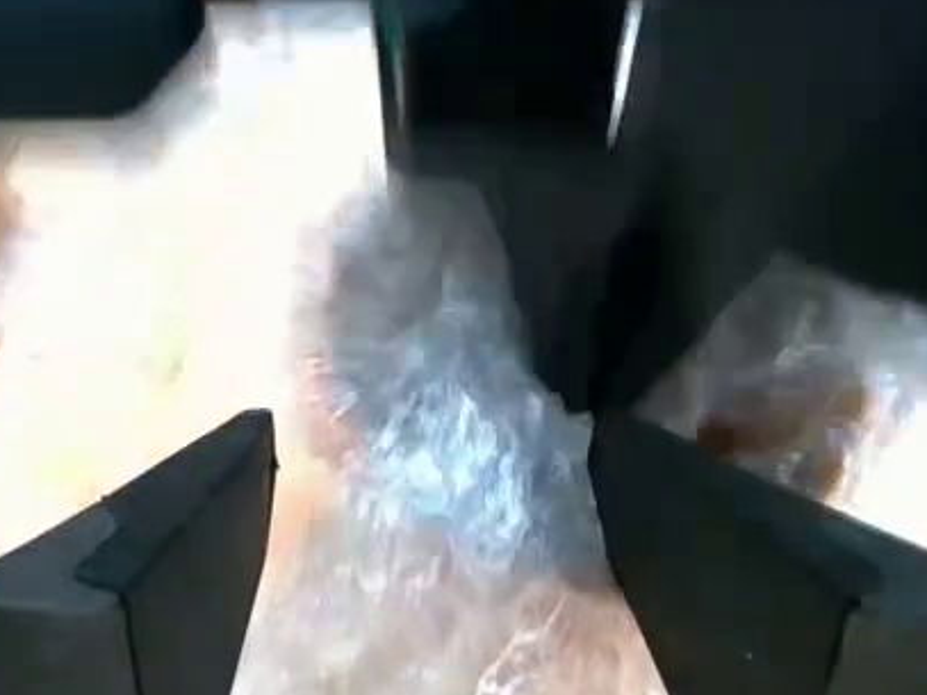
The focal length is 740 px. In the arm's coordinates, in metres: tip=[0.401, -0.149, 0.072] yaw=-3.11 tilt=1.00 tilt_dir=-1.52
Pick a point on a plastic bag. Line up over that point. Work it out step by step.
Plastic bag: pixel (372, 614)
Spot straight below the gripper: (429, 593)
Error right in the image ≈ -0.013 m
Error up in the image ≈ -0.004 m
Image right, in the arm's axes = (cos(yaw), sin(yaw)) = (cos(-3.11), sin(-3.11)) = (-1.000, -0.032)
Image up, in the arm's axes = (-sin(yaw), cos(yaw)) = (0.032, -1.000)
Move = error right × image right + error up × image up = -0.013 × (-1.000, -0.032) + (-0.004) × (0.032, -1.000) = (0.013, 0.004) m
New position = tip + move = (0.401, -0.149) + (0.013, 0.004) = (0.414, -0.145) m
Length of the move = √(0.013² + 0.004²) = 0.014 m
Lined up before the move (within 0.02 m)? 0.014 < 0.02, so yes
